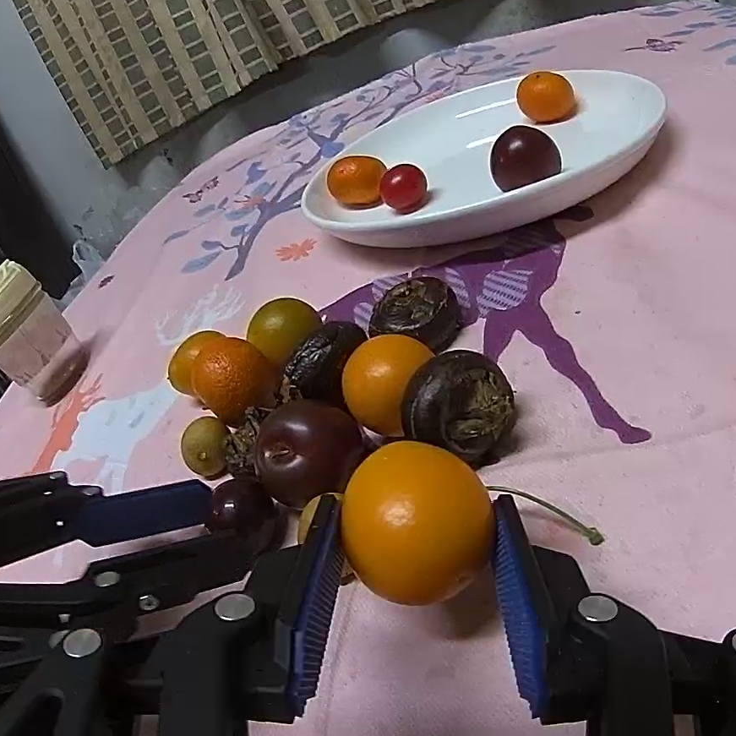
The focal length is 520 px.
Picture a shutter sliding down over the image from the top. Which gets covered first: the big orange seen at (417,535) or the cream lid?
the cream lid

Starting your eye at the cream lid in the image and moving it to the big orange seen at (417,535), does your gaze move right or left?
right

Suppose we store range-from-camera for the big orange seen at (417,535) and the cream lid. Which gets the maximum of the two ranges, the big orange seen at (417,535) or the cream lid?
the cream lid

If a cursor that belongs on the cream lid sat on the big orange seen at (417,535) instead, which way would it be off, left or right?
right

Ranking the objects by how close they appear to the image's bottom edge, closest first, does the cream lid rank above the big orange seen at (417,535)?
no

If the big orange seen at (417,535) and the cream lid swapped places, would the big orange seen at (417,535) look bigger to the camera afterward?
no

